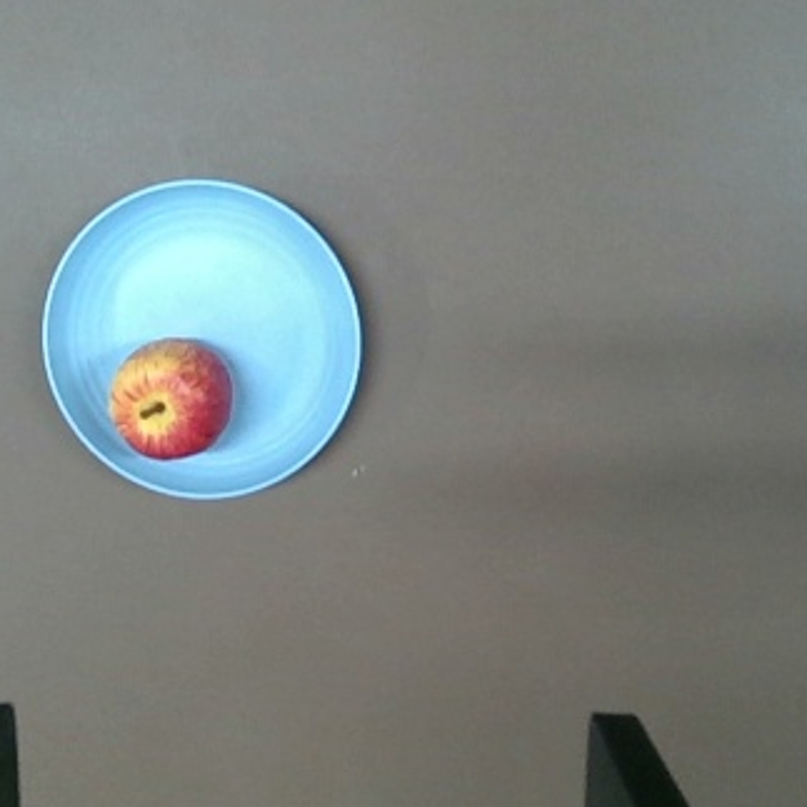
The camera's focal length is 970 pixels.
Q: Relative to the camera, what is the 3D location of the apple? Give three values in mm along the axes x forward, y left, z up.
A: (568, 114, 6)
